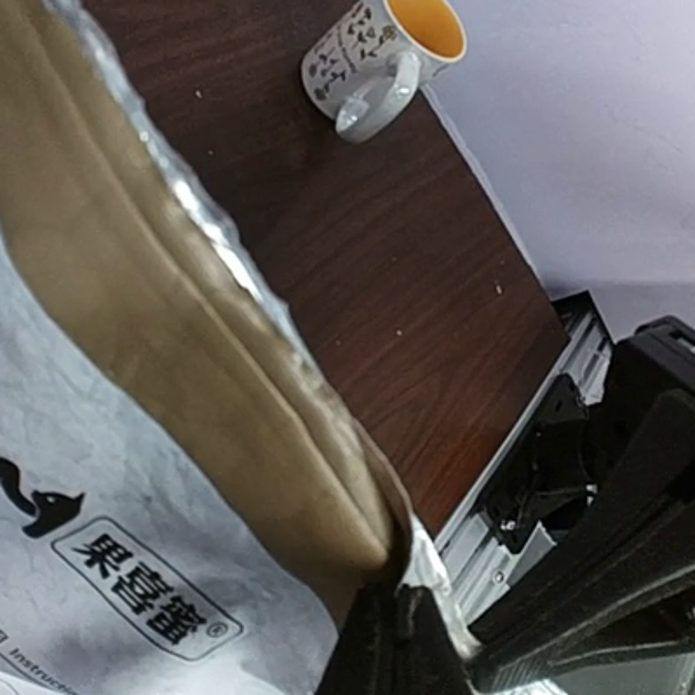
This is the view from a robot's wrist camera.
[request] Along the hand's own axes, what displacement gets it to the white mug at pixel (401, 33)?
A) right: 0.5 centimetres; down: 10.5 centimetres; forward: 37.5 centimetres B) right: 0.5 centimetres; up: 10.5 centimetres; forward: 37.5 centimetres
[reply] B)
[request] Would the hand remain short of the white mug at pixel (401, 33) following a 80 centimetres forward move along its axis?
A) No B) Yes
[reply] A)
